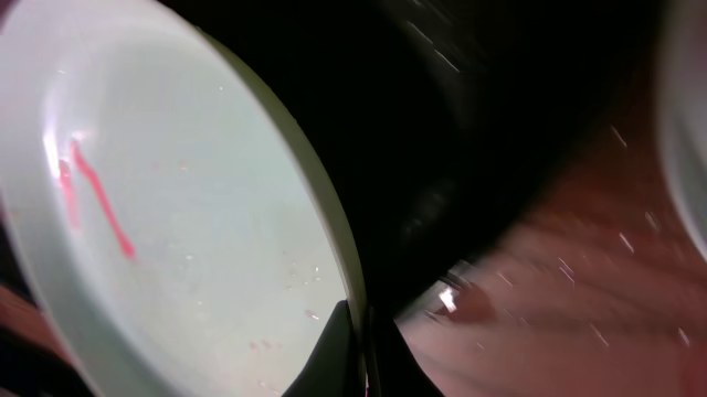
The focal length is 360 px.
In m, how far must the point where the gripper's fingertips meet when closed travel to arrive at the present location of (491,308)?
0.059

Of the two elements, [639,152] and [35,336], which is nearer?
[639,152]

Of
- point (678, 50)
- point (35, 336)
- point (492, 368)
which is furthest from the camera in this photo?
point (35, 336)

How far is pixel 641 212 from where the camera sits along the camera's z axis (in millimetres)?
98

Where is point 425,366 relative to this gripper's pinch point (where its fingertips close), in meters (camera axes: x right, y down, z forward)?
(0.031, 0.035, 0.053)

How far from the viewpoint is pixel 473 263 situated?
0.121m

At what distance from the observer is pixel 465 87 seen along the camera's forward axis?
0.099 metres

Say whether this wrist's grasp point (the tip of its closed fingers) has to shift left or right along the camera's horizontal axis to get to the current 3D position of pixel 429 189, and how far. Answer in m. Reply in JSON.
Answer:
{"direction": "right", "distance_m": 0.025}

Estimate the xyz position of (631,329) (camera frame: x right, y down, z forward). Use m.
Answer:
(0.089, 0.042, 0.112)

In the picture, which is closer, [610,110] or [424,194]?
[610,110]

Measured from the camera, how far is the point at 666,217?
9.6 cm

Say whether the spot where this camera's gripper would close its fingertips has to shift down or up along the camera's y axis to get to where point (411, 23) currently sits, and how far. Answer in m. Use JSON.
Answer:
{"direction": "up", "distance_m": 0.082}

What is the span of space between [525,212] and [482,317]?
0.044 m

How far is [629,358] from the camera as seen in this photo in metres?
0.117

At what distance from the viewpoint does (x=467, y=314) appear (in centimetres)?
13.0

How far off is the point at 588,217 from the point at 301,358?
0.096 m

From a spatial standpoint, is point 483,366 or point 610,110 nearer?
point 610,110

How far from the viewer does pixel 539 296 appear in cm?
11.8

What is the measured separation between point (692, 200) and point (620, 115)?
0.099ft

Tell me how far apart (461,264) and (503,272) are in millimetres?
14

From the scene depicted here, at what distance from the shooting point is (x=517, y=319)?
0.124 meters

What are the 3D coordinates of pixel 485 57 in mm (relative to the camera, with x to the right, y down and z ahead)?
(36, -37, 95)

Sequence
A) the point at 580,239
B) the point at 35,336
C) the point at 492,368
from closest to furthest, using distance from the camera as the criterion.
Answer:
1. the point at 580,239
2. the point at 492,368
3. the point at 35,336

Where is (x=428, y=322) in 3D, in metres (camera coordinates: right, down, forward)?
(0.030, 0.048, 0.137)

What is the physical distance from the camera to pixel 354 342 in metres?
0.075

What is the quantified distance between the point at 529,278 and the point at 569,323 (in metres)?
0.021

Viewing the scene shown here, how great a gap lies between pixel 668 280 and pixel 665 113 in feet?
0.165
